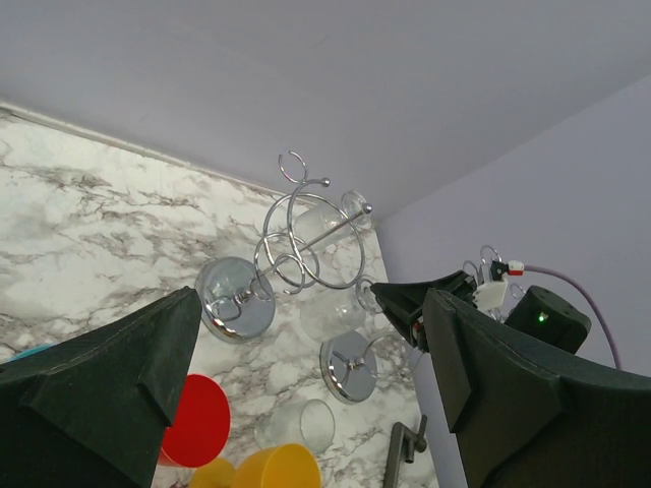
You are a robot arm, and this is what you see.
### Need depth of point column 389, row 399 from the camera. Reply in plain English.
The distance from the camera to point column 389, row 399 is 33.7 inches.

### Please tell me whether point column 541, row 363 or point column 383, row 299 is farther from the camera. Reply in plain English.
Between point column 383, row 299 and point column 541, row 363, the one that lies farther from the camera is point column 383, row 299.

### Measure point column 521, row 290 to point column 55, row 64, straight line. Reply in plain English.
The direct distance between point column 521, row 290 and point column 55, row 64 works out to 34.2 inches.

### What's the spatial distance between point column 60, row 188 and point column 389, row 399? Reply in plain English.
The real-world distance between point column 60, row 188 and point column 389, row 399 is approximately 28.1 inches.

